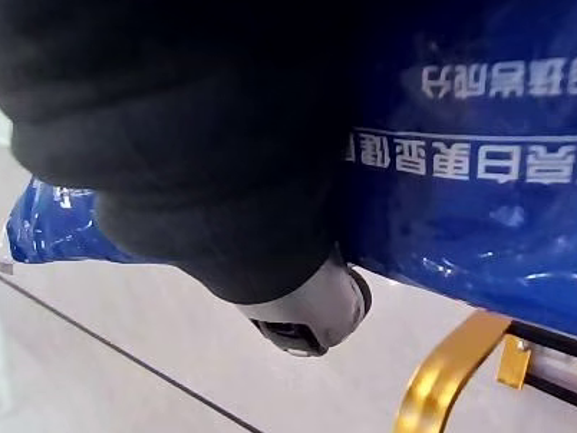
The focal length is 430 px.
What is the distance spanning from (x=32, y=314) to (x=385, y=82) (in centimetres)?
64.3

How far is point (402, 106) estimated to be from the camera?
6.6cm

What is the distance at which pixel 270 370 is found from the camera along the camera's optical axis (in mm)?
322

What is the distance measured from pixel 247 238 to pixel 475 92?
0.04m

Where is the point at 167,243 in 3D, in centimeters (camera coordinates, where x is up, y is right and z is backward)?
(-0.4, -1.8, -6.6)

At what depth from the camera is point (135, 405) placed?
0.46 metres

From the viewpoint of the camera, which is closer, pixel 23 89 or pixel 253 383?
pixel 23 89

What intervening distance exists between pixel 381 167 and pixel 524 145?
0.86 inches

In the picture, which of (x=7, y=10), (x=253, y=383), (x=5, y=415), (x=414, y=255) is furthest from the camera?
(x=5, y=415)

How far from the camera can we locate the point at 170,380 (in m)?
0.42

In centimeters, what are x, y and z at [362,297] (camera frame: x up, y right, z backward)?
(-1.7, 1.6, -9.0)

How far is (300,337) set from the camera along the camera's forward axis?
0.08m

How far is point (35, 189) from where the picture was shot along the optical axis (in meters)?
0.13

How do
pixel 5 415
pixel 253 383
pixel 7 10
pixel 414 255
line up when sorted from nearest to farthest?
pixel 7 10
pixel 414 255
pixel 253 383
pixel 5 415

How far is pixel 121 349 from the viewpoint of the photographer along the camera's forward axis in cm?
46.2

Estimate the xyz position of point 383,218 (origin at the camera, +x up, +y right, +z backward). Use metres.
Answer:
(0.000, 0.016, -0.073)

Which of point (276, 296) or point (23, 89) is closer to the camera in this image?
point (23, 89)

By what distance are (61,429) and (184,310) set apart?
0.35 meters

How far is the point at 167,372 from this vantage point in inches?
16.18

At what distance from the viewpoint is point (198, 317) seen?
37.2cm
